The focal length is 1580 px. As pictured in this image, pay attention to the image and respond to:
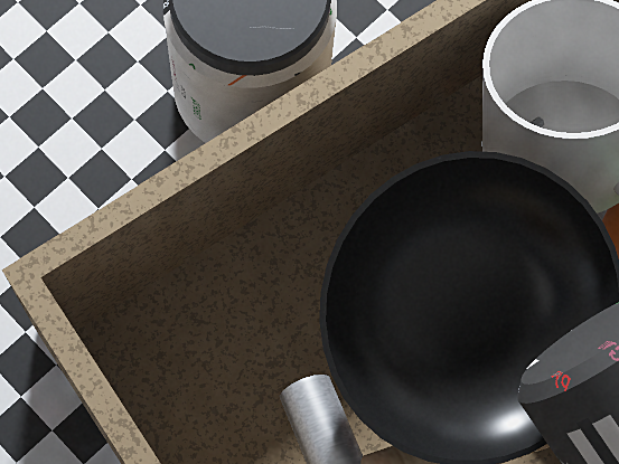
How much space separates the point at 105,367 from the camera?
2.757 feet

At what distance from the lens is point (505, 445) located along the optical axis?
754 mm

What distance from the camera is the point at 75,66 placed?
0.895 m

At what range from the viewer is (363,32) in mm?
906

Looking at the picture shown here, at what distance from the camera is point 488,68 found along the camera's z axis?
77.3cm

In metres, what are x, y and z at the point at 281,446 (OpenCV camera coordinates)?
(-0.015, 0.113, 0.831)

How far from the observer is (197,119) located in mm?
849

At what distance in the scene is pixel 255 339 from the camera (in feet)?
2.781

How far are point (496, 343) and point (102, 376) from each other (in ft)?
0.637

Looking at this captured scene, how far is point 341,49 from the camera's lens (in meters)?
0.903

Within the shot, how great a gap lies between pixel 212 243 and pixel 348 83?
0.460 feet

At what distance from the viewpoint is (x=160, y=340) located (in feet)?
2.775

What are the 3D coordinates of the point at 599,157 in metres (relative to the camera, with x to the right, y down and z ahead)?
(0.139, -0.036, 0.767)

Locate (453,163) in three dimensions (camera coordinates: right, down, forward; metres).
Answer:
(0.067, -0.032, 0.738)
